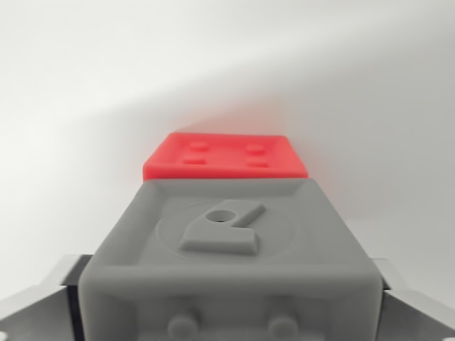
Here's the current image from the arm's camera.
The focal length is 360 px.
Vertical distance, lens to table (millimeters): 161
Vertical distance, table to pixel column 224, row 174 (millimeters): 50
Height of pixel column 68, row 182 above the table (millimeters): 0
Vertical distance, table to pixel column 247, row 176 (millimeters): 51
